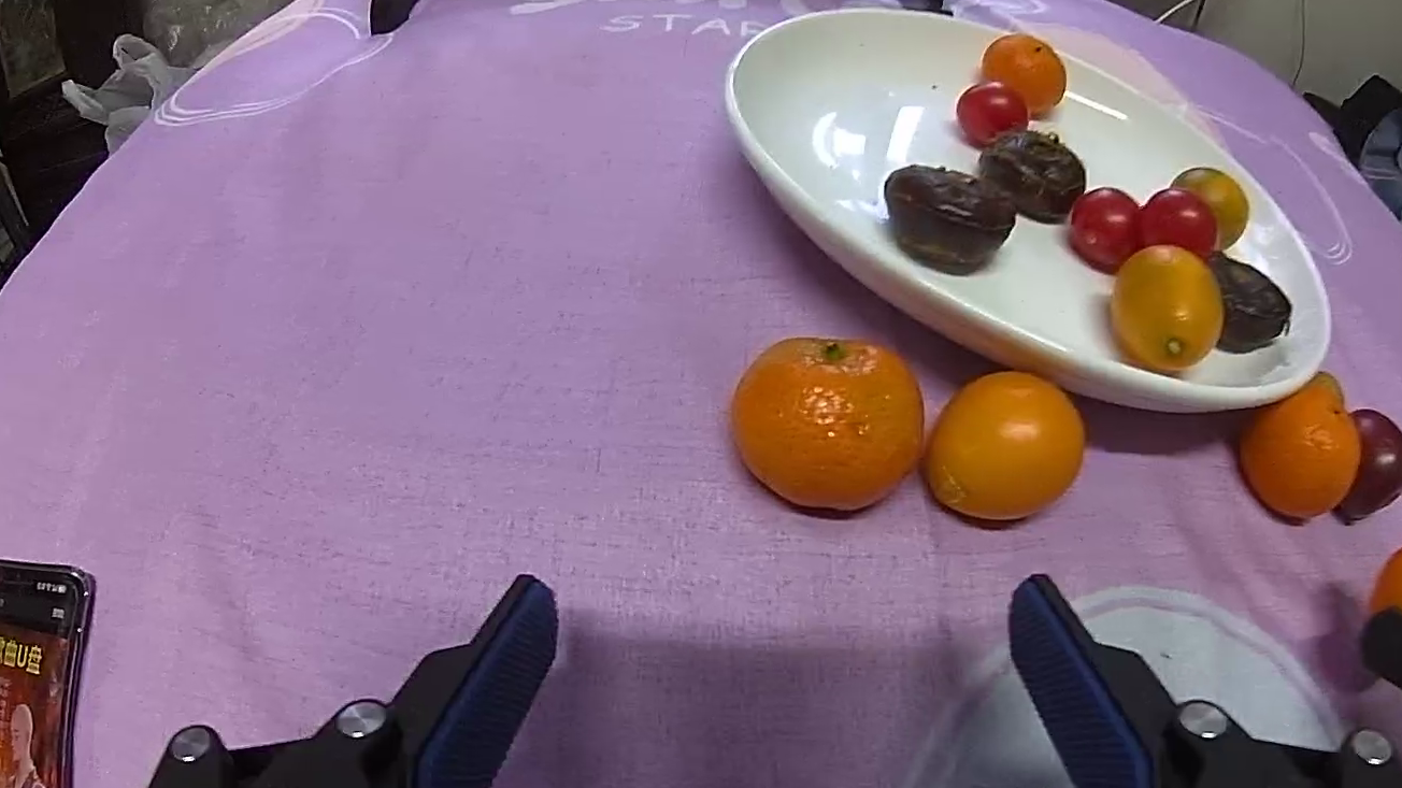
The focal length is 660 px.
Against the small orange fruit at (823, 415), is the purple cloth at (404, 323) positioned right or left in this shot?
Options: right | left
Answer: left
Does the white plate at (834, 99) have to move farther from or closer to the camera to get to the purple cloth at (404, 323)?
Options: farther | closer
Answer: closer
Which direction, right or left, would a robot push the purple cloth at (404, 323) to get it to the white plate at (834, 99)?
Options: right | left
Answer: right
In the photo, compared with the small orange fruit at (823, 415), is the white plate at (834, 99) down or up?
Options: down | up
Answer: up
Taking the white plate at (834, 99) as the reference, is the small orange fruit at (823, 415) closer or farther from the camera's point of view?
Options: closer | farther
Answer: closer
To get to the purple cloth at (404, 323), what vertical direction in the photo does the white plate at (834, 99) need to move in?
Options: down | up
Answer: down
